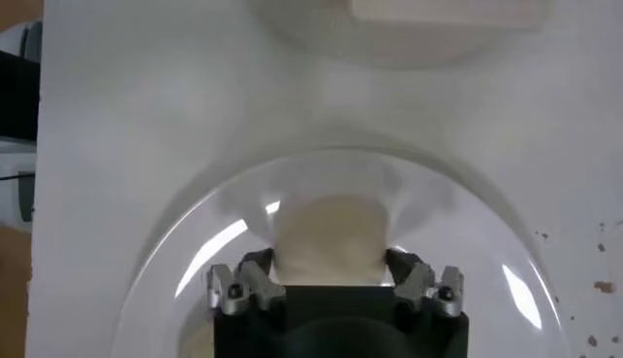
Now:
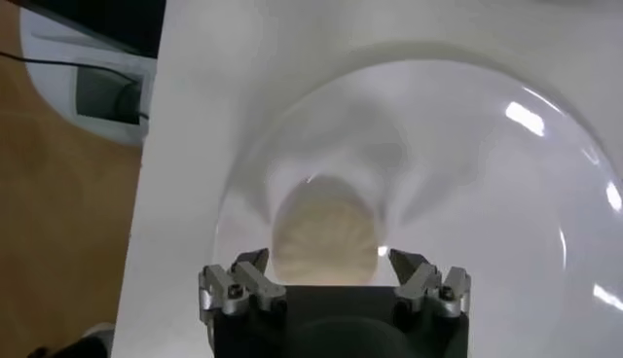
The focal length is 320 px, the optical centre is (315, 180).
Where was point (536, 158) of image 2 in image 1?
[437, 223]
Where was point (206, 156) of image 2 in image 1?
[100, 286]
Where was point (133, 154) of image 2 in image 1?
hidden
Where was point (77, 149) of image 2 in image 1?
hidden
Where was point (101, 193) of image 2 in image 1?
hidden
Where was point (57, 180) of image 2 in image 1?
[17, 289]
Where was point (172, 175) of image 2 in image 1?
[66, 315]
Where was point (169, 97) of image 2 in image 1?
[53, 232]
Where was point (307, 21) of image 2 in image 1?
[183, 129]
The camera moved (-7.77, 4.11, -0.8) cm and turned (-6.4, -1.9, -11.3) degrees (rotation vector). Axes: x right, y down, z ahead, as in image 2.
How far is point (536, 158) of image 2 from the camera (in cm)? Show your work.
In image 1: (437, 223)
Lens distortion: small
Without the rotation = (437, 223) rotated by (6.4, 1.9, 11.3) degrees = (440, 212)
Parallax in x = 440 − 536 = -96 px
Pixels from centre = 440 − 315 = 125 px
Depth = (focal length × move right − pixels from centre × move ahead) / parallax = (320 × (-7.77) − 125 × (-0.8)) / (-96) = (-2486.4 − (-100)) / (-96) = -2386.4 / (-96) = 24.9 cm
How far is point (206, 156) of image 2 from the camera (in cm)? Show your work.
In image 1: (100, 286)
Lens distortion: small
Without the rotation = (100, 286) rotated by (6.4, 1.9, 11.3) degrees = (107, 205)
Parallax in x = 107 − 206 = -99 px
Pixels from centre = 107 − 315 = -208 px
Depth = (focal length × move right − pixels from centre × move ahead) / parallax = (320 × (-7.77) − (-208) × (-0.8)) / (-99) = (-2486.4 − 166.4) / (-99) = -2652.8 / (-99) = 26.8 cm
